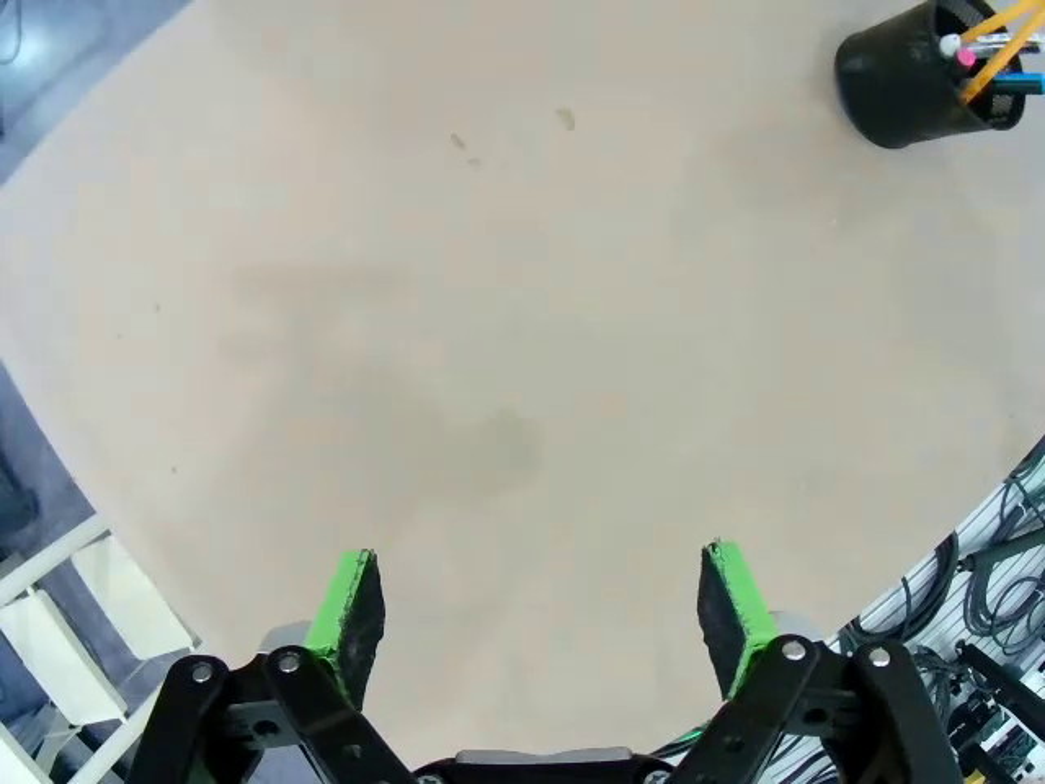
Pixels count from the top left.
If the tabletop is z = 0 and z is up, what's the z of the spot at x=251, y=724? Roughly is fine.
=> about 9in
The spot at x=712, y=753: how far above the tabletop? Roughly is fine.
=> about 10in
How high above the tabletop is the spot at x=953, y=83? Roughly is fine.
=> about 4in
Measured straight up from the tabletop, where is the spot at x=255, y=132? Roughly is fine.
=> about 0in
